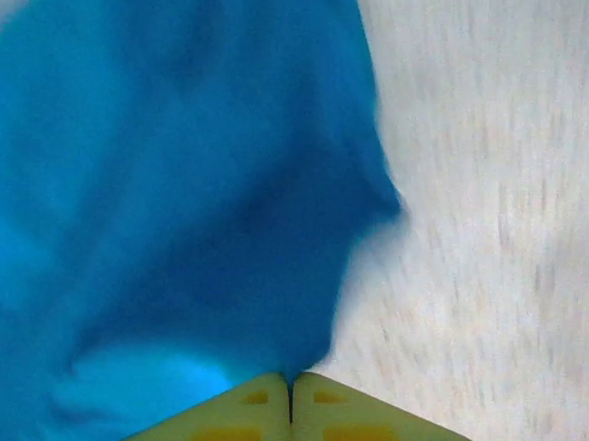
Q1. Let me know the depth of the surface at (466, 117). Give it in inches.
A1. The depth is 8.8 in.

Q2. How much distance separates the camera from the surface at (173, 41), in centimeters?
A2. Roughly 22.8 cm.

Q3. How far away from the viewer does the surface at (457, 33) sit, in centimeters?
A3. It's roughly 22.5 cm from the lens.

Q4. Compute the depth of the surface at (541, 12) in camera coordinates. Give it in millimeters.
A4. Somewhere near 220 mm.

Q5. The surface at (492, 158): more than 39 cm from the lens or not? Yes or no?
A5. no

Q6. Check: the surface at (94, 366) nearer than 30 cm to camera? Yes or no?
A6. yes

